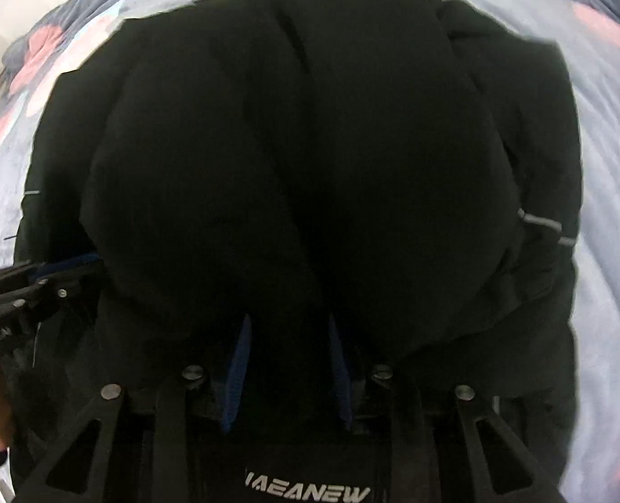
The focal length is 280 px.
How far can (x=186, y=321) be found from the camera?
10.4 centimetres

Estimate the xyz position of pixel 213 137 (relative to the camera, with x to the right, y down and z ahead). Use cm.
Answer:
(-3.3, -4.0, 8.6)

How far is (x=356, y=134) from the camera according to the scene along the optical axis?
3.41 inches

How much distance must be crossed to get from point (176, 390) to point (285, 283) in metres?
0.054

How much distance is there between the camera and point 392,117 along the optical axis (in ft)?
0.275

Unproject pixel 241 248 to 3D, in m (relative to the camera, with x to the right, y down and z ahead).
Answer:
(-0.024, -0.001, 0.095)

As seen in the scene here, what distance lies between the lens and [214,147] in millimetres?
86

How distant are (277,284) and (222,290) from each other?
21mm

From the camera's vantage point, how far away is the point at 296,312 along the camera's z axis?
0.103 metres

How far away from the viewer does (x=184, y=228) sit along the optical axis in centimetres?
9.0

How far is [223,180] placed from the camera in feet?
0.291

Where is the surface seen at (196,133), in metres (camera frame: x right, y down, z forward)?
(-0.039, -0.042, 0.085)

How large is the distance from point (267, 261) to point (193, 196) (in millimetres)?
35

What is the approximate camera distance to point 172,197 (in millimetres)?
87

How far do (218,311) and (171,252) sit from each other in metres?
0.030

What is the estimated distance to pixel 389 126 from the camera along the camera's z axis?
8.5 cm
